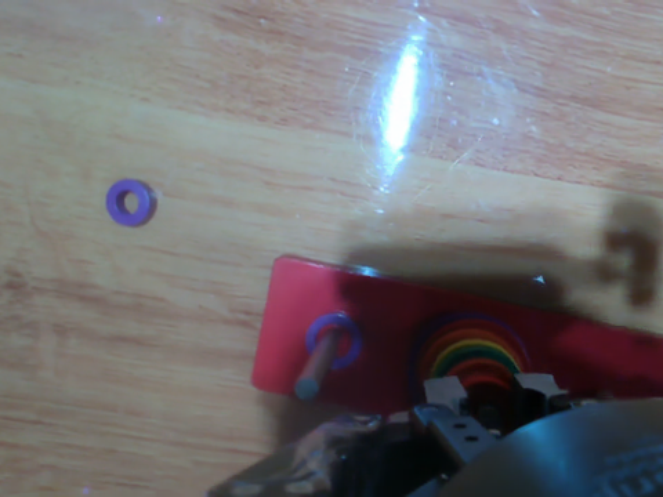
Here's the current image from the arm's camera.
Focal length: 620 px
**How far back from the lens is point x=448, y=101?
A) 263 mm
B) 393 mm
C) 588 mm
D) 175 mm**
A) 263 mm

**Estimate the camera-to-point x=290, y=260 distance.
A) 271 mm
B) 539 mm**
A) 271 mm

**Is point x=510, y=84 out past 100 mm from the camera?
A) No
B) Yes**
B) Yes

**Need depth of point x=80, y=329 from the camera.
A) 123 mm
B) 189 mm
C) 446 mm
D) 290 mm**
D) 290 mm

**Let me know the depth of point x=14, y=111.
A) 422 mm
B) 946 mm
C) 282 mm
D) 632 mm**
C) 282 mm

